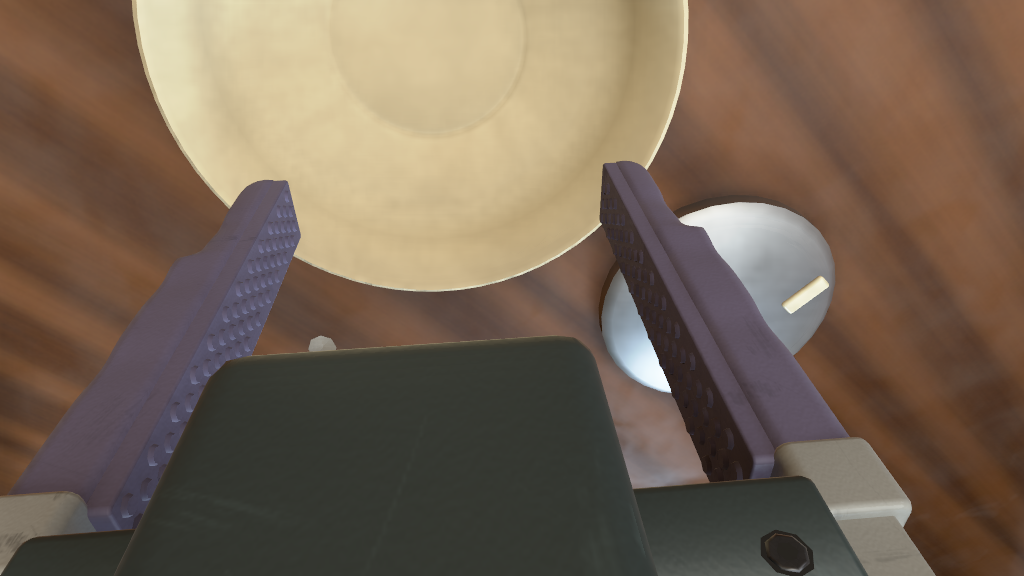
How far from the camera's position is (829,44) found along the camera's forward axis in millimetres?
265

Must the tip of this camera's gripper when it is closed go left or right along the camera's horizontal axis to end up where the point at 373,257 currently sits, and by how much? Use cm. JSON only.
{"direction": "left", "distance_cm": 4.1}

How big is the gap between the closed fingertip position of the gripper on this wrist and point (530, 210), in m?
0.104

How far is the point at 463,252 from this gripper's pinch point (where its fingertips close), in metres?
0.100

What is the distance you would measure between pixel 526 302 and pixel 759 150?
134mm

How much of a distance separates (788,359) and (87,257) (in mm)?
314

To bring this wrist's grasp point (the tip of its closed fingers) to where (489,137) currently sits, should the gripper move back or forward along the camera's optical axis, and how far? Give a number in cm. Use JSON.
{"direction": "forward", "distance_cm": 10.0}

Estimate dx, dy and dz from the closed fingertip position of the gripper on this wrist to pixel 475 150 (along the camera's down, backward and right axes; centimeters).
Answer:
(-3.6, -10.2, 0.1)

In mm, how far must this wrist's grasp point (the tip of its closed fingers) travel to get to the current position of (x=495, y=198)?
108

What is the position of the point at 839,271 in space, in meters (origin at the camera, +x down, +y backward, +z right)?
(-0.009, -0.332, 0.174)

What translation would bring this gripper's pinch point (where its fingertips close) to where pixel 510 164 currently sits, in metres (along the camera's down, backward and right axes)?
(-0.030, -0.102, 0.016)

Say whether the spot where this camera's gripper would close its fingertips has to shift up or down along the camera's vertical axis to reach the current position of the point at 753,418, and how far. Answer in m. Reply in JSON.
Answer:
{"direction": "down", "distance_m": 0.042}

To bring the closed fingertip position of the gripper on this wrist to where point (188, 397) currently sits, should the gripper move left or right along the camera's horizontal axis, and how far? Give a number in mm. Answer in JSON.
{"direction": "left", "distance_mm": 34}

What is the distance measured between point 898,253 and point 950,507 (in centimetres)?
25.4

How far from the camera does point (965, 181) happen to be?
307 mm

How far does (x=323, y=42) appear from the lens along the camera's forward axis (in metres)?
0.241

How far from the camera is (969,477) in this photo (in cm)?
44.2

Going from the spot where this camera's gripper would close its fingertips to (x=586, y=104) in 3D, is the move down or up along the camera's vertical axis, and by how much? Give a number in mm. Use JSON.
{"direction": "up", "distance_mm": 51}

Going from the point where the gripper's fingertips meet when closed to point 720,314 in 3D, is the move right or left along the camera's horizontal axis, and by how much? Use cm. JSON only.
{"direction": "right", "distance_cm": 5.2}

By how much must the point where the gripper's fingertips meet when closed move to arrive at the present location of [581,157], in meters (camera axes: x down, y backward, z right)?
(-0.031, -0.092, 0.045)
